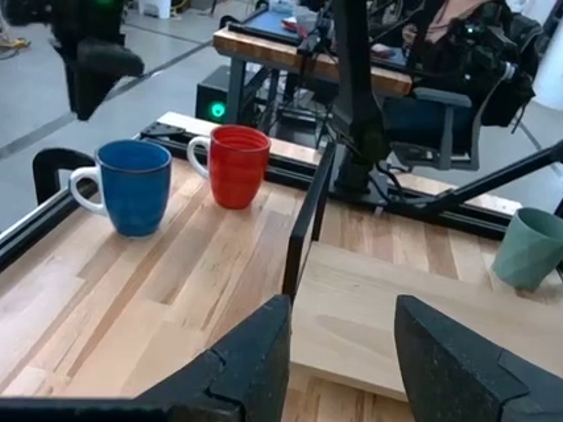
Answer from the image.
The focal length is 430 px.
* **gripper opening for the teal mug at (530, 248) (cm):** 8.3
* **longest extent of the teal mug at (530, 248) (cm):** 12.4
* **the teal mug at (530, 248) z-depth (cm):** 60.0
